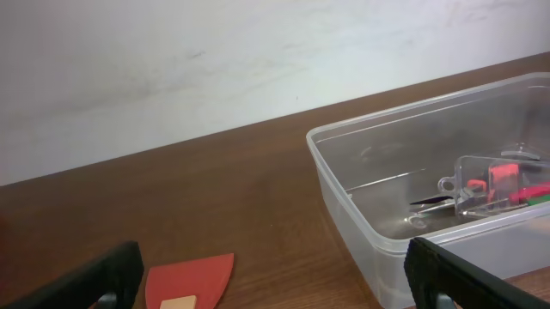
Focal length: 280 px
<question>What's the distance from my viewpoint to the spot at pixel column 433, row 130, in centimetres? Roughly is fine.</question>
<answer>35 centimetres</answer>
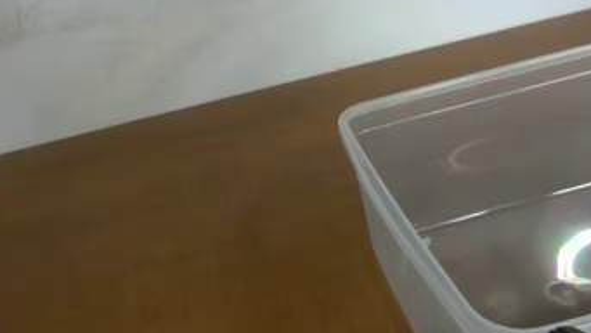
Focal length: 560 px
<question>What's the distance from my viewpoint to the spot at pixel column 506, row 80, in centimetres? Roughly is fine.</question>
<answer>33 centimetres</answer>
